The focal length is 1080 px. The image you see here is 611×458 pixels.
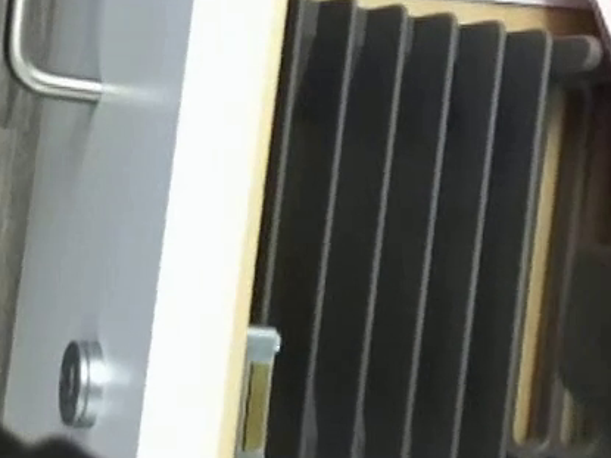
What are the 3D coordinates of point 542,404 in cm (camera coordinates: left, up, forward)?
(-7.8, -6.0, 40.4)

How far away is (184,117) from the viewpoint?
26.7 cm

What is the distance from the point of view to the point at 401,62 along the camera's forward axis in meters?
0.373

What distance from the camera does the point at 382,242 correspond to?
14.66 inches

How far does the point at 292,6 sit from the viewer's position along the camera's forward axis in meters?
0.363

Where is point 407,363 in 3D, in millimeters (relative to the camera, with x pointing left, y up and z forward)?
(-32, -44, 379)

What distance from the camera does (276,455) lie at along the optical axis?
0.362 m

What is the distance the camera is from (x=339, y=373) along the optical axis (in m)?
0.371

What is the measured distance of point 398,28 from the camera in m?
0.373

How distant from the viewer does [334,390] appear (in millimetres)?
370

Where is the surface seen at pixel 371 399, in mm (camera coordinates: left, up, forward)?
(-20, -56, 377)

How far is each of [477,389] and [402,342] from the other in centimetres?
3.2

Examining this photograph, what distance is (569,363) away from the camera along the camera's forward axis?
0.564 ft
